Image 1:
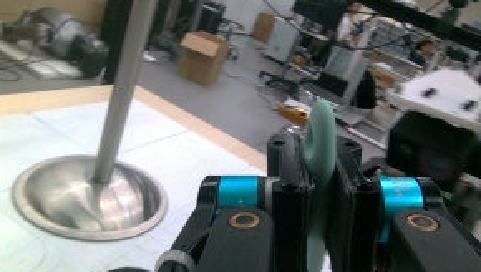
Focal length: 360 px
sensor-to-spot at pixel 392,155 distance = 19.8 centimetres.
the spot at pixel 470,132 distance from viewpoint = 17.5 centimetres.
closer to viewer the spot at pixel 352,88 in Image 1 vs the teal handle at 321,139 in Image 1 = The teal handle at 321,139 in Image 1.
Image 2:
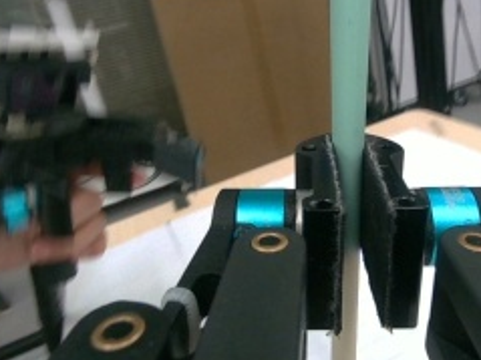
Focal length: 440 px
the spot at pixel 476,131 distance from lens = 61.0 centimetres.
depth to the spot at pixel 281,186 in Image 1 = 8.5 centimetres.
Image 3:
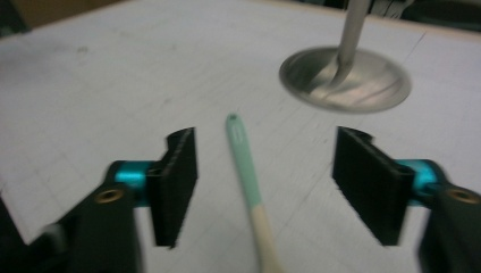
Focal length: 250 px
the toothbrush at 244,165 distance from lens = 20.4 centimetres.
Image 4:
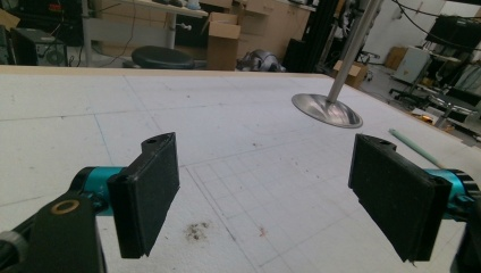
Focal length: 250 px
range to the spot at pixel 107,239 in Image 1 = 34.1 centimetres.
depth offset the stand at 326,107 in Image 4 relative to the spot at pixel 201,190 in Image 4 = 26.2 centimetres.
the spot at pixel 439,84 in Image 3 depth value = 26.7 centimetres.
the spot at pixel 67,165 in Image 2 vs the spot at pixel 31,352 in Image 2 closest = The spot at pixel 67,165 in Image 2.
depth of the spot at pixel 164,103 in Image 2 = 245.9 centimetres.
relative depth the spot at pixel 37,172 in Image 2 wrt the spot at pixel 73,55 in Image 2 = -4.5 centimetres.
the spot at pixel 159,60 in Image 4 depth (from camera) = 115.4 centimetres.
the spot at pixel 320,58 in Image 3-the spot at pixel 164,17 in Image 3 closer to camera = The spot at pixel 320,58 in Image 3.
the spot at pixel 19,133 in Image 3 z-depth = 25.4 centimetres.
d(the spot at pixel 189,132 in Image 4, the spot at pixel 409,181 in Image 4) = 27.2 centimetres.
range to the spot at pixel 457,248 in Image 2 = 6.2 centimetres.
